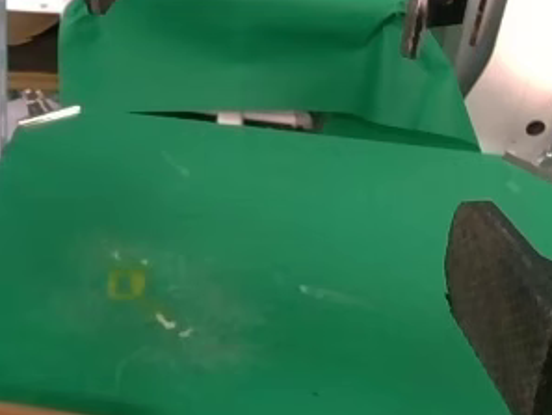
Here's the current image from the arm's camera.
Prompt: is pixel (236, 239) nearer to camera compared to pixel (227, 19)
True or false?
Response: true

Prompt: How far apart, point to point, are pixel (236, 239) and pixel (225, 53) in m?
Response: 0.73

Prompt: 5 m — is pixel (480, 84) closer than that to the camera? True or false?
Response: true

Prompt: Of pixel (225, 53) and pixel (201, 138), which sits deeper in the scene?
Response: pixel (225, 53)

